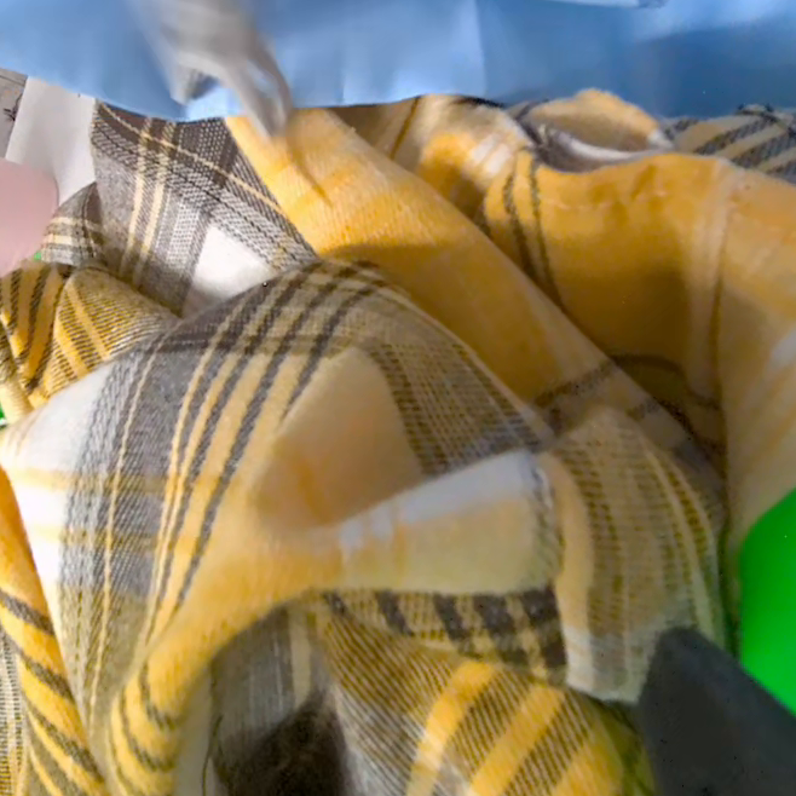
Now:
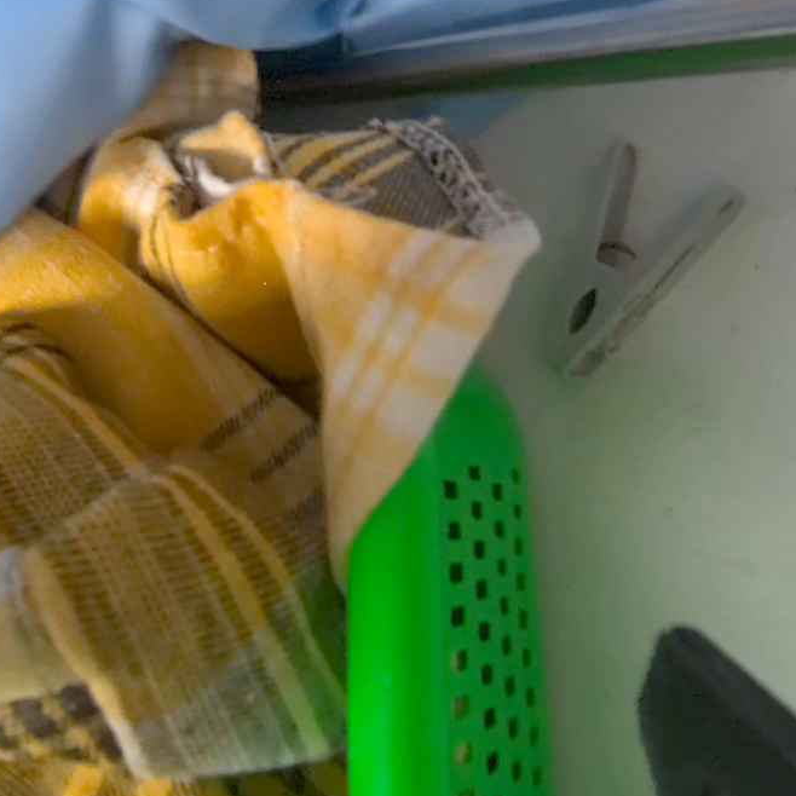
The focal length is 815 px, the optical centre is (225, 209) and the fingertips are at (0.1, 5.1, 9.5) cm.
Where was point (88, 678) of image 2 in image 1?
[568, 583]
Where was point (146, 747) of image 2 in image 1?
[599, 658]
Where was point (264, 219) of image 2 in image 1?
[666, 190]
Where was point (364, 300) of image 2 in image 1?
out of view
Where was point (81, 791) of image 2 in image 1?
[457, 699]
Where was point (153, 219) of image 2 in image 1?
[506, 178]
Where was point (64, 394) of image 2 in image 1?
[445, 330]
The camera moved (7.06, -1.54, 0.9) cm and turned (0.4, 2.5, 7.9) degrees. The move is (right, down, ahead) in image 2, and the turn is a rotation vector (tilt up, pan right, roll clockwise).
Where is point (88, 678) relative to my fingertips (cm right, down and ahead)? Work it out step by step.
Same point in image 1: (568, 583)
Lens distortion: small
Corrected for the turn = (568, 583) rotated by (-0.4, -2.5, -7.9) degrees = (575, 535)
Shift in x = 575 − 88 = 487 px
Pixels from centre = 575 − 225 = 350 px
Depth = (focal length × move right − pixels from centre × move ahead) / shift = (815 × 7.06 − 350 × 0.9) / 487 = (5753.9 − 315) / 487 = 5438.9 / 487 = 11.2 cm
Right of the camera ≈ -1.9 cm
Down from the camera ≈ 6.0 cm
From the fingertips = (right, down, depth) − fingertips = (-1.9, 6.0, 11.2) − (0.1, 5.1, 9.5) = (-2.0, 0.9, 1.7) cm
If I closed now, would that point be between the fingertips? maybe
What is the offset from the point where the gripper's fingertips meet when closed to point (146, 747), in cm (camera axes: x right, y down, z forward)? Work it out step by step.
Same point in image 1: (599, 658)
Lens distortion: small
Corrected for the turn = (599, 658) rotated by (-0.4, -2.5, -7.9) degrees = (615, 604)
Shift in x = 615 − 146 = 469 px
Pixels from centre = 615 − 225 = 390 px
Depth = (focal length × move right − pixels from centre × move ahead) / shift = (815 × 7.06 − 390 × 0.9) / 469 = (5753.9 − 351) / 469 = 5402.9 / 469 = 11.5 cm
Right of the camera ≈ -1.1 cm
Down from the camera ≈ 7.1 cm
From the fingertips = (right, down, depth) − fingertips = (-1.1, 7.1, 11.5) − (0.1, 5.1, 9.5) = (-1.2, 2.0, 2.0) cm
If I closed now, would that point be between the fingertips? no
